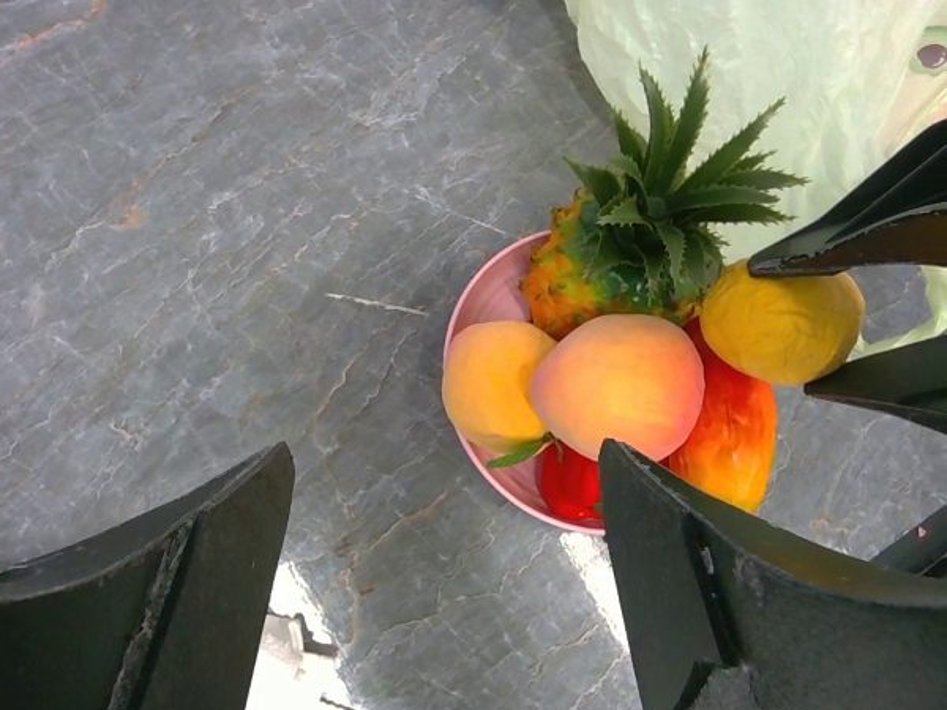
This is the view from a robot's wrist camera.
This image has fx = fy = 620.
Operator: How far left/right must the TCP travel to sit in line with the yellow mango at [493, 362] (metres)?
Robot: right: 0.024 metres
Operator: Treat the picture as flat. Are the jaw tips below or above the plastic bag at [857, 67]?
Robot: below
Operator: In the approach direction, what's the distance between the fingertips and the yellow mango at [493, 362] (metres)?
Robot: 0.136 metres
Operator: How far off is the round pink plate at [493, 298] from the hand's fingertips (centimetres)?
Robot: 26.4 centimetres
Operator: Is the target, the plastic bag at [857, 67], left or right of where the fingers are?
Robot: right
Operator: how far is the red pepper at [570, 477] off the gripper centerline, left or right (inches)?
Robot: right: 2.7 inches
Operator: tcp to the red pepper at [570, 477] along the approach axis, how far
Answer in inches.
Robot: 3.8 inches
